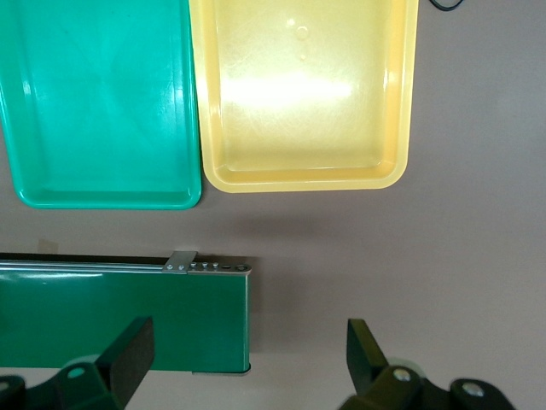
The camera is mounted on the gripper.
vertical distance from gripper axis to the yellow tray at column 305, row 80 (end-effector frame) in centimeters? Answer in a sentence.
The tool-frame vertical offset from the gripper line to the yellow tray comes out to 19.1 cm up.
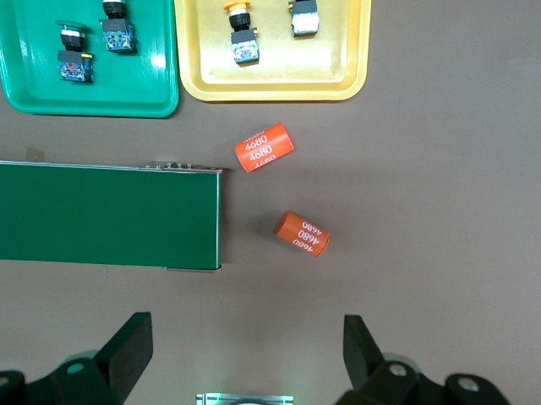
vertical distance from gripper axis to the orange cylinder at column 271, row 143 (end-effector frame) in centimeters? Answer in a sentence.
The tool-frame vertical offset from the gripper line to the orange cylinder at column 271, row 143 comes out to 11.0 cm up.
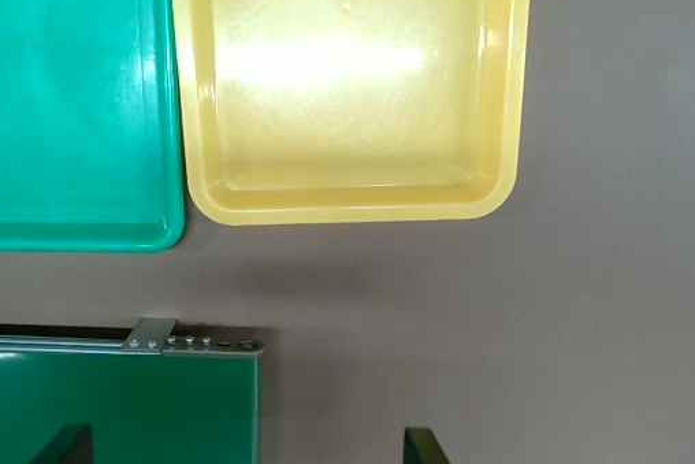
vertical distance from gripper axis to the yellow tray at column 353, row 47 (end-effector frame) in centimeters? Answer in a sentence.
The tool-frame vertical offset from the gripper line to the yellow tray comes out to 18.9 cm up.
